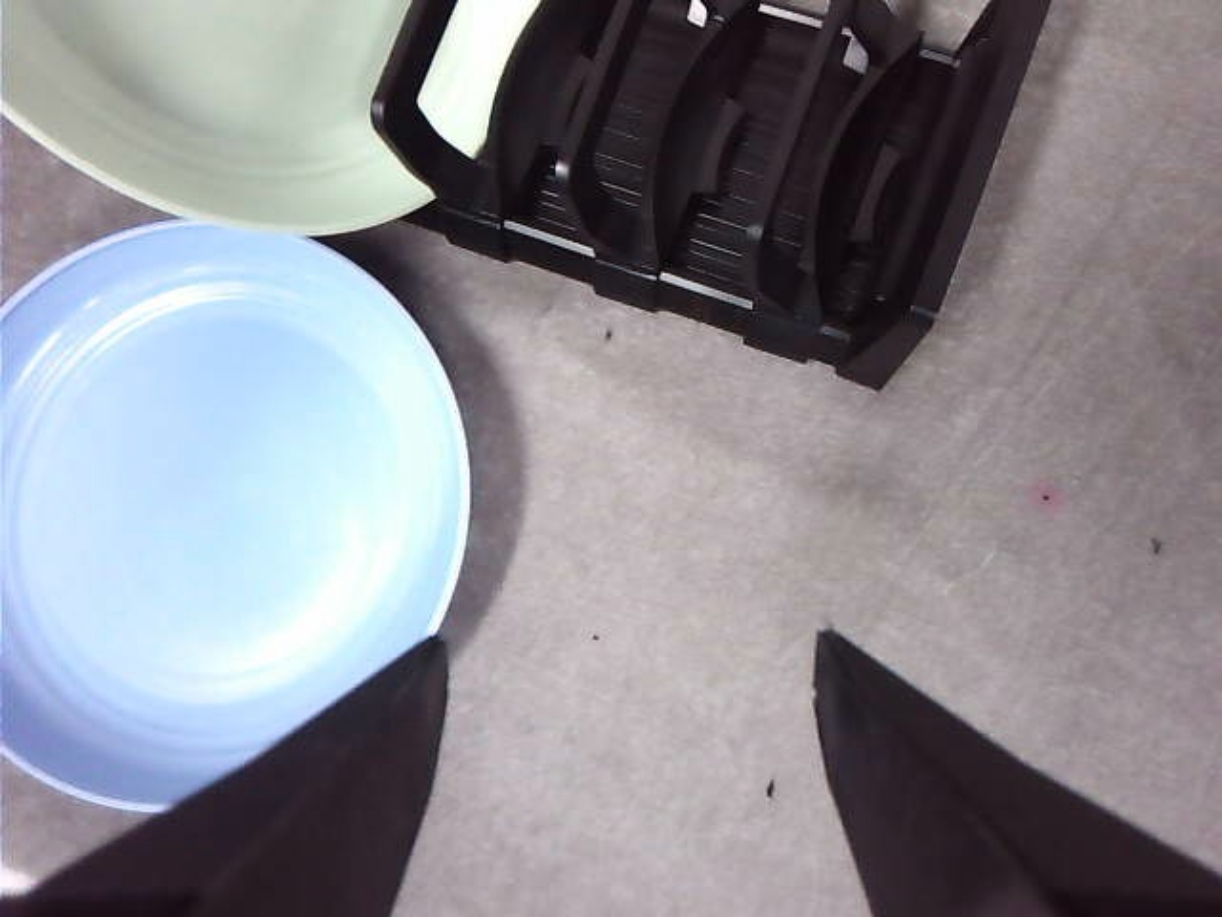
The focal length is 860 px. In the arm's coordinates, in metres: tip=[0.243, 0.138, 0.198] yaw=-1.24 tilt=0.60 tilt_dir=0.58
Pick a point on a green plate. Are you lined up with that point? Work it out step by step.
Green plate: pixel (212, 98)
Going straight down, the gripper lands at: (709, 648)
Offset right in the picture ≈ -0.152 m
Offset up in the picture ≈ 0.171 m
Picture right, in the arm's axes = (cos(yaw), sin(yaw)) = (cos(-1.24), sin(-1.24)) = (0.325, -0.946)
Picture up, in the arm's axes = (-sin(yaw), cos(yaw)) = (0.946, 0.325)
Move = offset right · picture right + offset up · picture up = -0.152 · (0.325, -0.946) + 0.171 · (0.946, 0.325) = (0.112, 0.199) m
Target = tip + move = (0.243, 0.138) + (0.112, 0.199) = (0.355, 0.337) m
Distance to move = √(0.112² + 0.199²) = 0.228 m
Lined up (within 0.02 m)? 0.228 ≥ 0.02, so no
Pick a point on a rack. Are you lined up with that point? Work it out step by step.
Rack: pixel (726, 172)
Going straight down, the gripper lands at: (709, 648)
Offset right in the picture ≈ 0.008 m
Offset up in the picture ≈ 0.164 m
Picture right, in the arm's axes = (cos(yaw), sin(yaw)) = (cos(-1.24), sin(-1.24)) = (0.325, -0.946)
Picture up, in the arm's axes = (-sin(yaw), cos(yaw)) = (0.946, 0.325)
Move = offset right · picture right + offset up · picture up = 0.008 · (0.325, -0.946) + 0.164 · (0.946, 0.325) = (0.158, 0.046) m
Target = tip + move = (0.243, 0.138) + (0.158, 0.046) = (0.401, 0.184) m
Distance to move = √(0.158² + 0.046²) = 0.165 m
Lined up (within 0.02 m)? 0.165 ≥ 0.02, so no
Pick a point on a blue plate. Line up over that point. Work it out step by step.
Blue plate: pixel (212, 497)
Going straight down, the gripper lands at: (709, 648)
Offset right in the picture ≈ -0.176 m
Offset up in the picture ≈ 0.051 m
Picture right, in the arm's axes = (cos(yaw), sin(yaw)) = (cos(-1.24), sin(-1.24)) = (0.325, -0.946)
Picture up, in the arm's axes = (-sin(yaw), cos(yaw)) = (0.946, 0.325)
Move = offset right · picture right + offset up · picture up = -0.176 · (0.325, -0.946) + 0.051 · (0.946, 0.325) = (-0.009, 0.183) m
Target = tip + move = (0.243, 0.138) + (-0.009, 0.183) = (0.234, 0.321) m
Distance to move = √((-0.009)² + 0.183²) = 0.183 m
Lined up before the move (within 0.02 m)? 0.183 ≥ 0.02, so no
